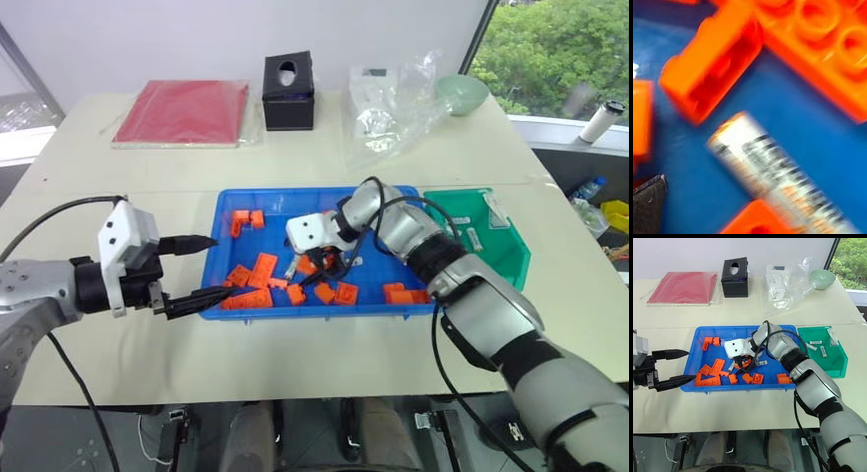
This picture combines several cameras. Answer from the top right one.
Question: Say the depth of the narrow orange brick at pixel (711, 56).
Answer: The depth is 0.10 m.

